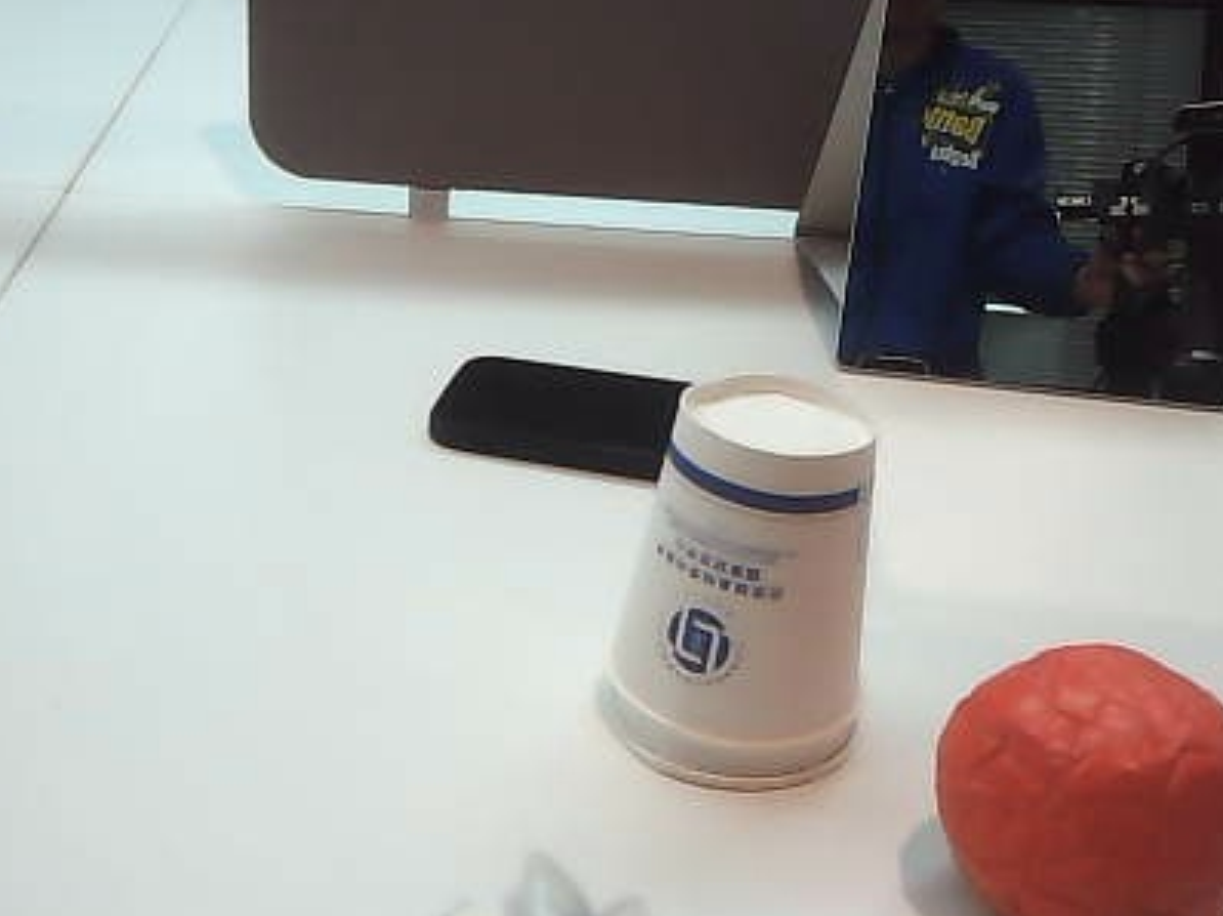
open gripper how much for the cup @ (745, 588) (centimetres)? 6.1 cm.
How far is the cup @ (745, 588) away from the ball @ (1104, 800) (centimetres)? 10.2 cm.
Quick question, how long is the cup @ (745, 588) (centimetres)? 11.4 cm.
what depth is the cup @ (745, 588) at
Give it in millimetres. 363 mm.
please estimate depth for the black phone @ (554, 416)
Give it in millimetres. 565 mm.
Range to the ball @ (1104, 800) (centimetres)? 30.5 cm.
